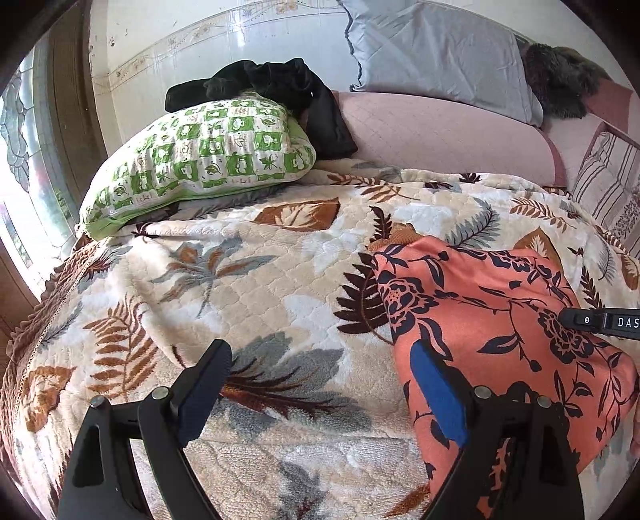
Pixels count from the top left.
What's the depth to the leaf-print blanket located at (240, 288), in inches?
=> 10.3
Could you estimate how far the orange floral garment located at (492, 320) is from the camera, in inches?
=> 5.6
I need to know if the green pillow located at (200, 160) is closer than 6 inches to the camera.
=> no
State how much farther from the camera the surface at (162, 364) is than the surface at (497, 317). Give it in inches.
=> 1.6
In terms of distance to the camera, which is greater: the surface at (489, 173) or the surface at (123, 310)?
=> surface at (489, 173)
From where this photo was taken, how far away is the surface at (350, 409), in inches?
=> 6.0
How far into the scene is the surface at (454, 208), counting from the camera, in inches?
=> 14.0
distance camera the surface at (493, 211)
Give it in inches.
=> 14.4
